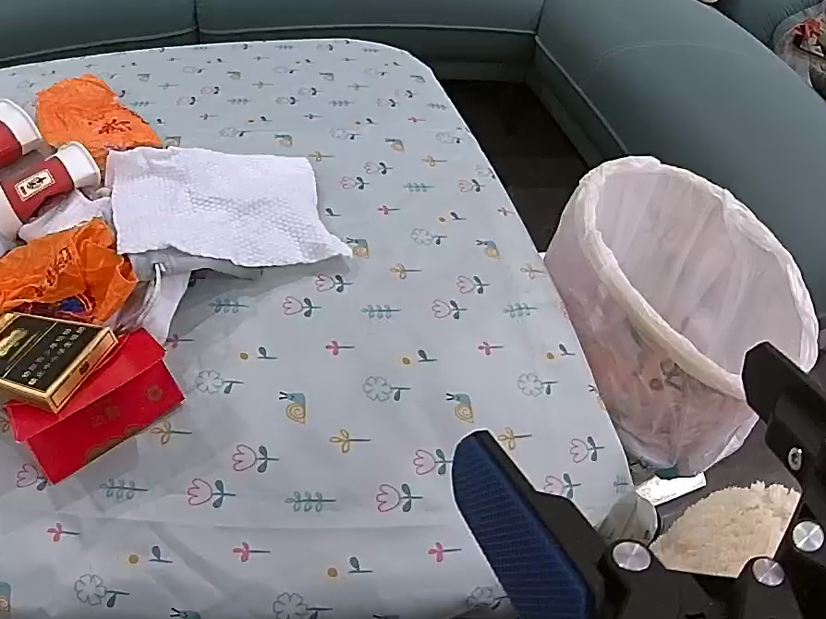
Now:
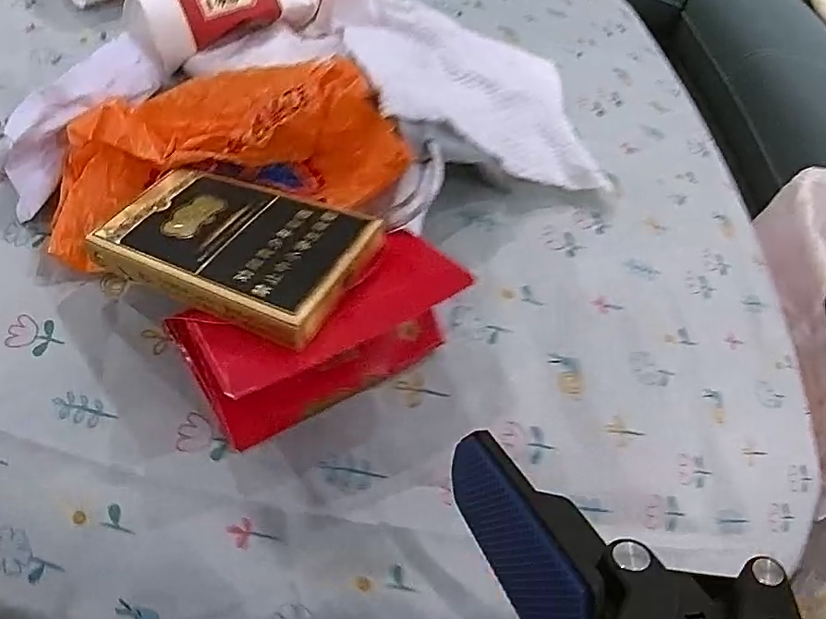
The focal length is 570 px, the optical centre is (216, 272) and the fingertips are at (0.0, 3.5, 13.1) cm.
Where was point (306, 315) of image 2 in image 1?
[51, 393]
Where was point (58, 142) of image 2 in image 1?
out of view
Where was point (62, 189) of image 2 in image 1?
out of view
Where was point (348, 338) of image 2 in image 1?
[85, 404]
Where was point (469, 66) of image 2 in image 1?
[215, 190]
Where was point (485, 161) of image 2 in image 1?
[214, 264]
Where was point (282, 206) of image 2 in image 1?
[57, 328]
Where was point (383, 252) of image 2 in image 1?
[118, 347]
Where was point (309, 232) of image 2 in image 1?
[66, 342]
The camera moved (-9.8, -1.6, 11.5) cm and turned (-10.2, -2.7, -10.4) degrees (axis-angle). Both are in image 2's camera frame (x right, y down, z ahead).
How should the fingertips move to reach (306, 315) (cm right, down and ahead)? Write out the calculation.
Same point in image 1: (51, 393)
Lens distortion: small
With the camera's turn undone = (51, 393) rotated by (10.2, 2.7, 10.4) degrees = (73, 261)
Parallax in x = 73 - 306 = -233 px
Pixels from centre = 73 - 216 = -143 px
Depth = (focal length × move right - pixels from centre × move ahead) / parallax = (570 × (-9.8) - (-143) × 11.5) / (-233) = (-5586 - (-1644.5)) / (-233) = -3941.5 / (-233) = 16.9 cm
Right of the camera = (x - centre x) × depth / focal length = (306 - 216) × 16.9 / 570 = 2.7 cm
Down from the camera = (y - centre y) × depth / focal length = (315 - 272) × 16.9 / 570 = 1.3 cm
Offset = (right, down, depth) - fingertips = (2.7, 1.3, 16.9) - (0.0, 3.5, 13.1) = (2.7, -2.2, 3.8) cm
Would the fingertips close on that exact spot? no
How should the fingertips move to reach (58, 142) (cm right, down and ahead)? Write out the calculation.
Same point in image 1: out of view, so can't triangulate
Estimated depth ≈ 23.0 cm
Right of the camera ≈ -6.7 cm
Down from the camera ≈ -5.5 cm
Offset = (right, down, depth) - fingertips = (-6.7, -5.5, 23.0) - (0.0, 3.5, 13.1) = (-6.7, -9.0, 9.9) cm
Would the fingertips close on that exact spot? no
